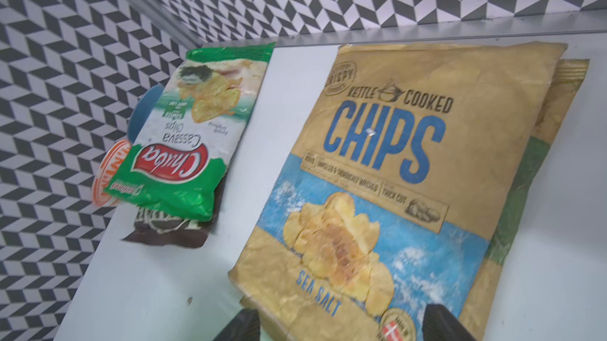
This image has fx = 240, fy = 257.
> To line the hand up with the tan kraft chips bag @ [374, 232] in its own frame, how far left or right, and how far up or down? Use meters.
right 0.041 meters and down 0.042 meters
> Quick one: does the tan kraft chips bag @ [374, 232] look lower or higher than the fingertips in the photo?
higher
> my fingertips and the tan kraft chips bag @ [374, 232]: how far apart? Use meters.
0.116 meters
